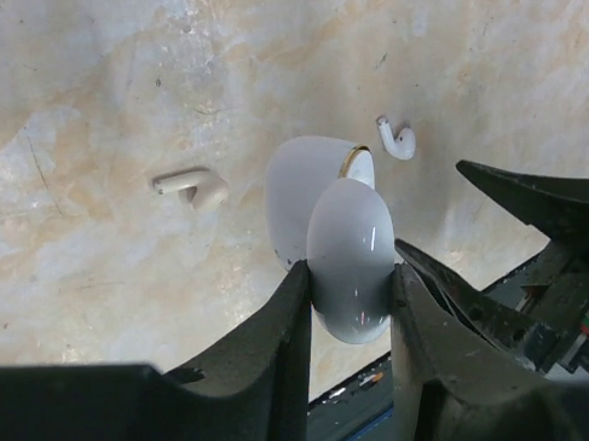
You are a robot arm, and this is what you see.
Looking at this photo, would you say the surface at (526, 85) is nearer to the camera than the surface at (299, 206)? Answer yes or no.
=> No.
What distance is the surface at (570, 238) from the camera at?
=> 29.0 cm.
camera-to-surface at (449, 166) minus camera-to-surface at (427, 392)?
=> 27.2 cm.
Okay, how far behind the surface at (259, 363) does the surface at (352, 383) sit?
=> 31.1 cm.
Taking depth into account, what's the distance between the surface at (526, 85) and the surface at (449, 166)?
=> 8.8 cm.
Find the real distance, not the image one, between the surface at (570, 238) and the surface at (427, 392).
=> 25.6 cm.
